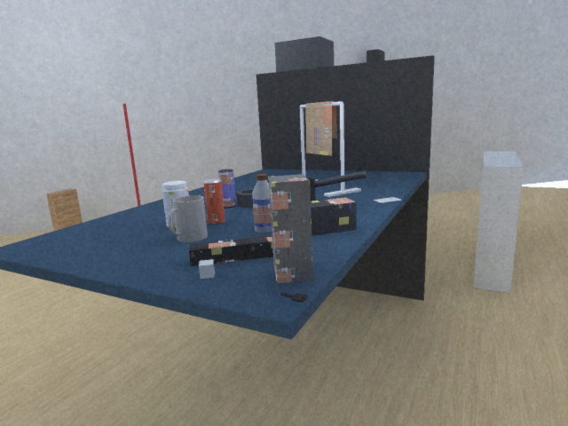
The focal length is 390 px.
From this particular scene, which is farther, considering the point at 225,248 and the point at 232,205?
the point at 232,205

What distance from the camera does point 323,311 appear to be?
2023 mm

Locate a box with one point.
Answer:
(333, 216)

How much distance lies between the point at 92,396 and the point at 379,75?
1872 millimetres

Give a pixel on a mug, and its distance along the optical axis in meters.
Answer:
(188, 218), 1.019 meters

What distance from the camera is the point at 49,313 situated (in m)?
2.159

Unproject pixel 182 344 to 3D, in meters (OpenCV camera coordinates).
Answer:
(-0.469, 0.609, 1.796)

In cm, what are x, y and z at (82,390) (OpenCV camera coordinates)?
(-78.9, 69.5, 152.7)

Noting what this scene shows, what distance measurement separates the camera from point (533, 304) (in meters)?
1.984

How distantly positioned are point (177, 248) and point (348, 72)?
55.14 inches

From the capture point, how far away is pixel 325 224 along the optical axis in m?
1.035

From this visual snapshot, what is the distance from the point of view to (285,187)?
0.709 meters

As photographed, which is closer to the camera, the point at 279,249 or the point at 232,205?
the point at 279,249

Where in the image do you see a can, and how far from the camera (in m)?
[228, 187], 1.371 m

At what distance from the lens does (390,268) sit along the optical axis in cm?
212.7

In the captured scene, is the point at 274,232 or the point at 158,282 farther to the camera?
the point at 158,282

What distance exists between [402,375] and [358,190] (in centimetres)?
74.2

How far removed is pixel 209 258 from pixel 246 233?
0.226 m

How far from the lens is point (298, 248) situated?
0.740 meters

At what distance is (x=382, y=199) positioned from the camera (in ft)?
4.594
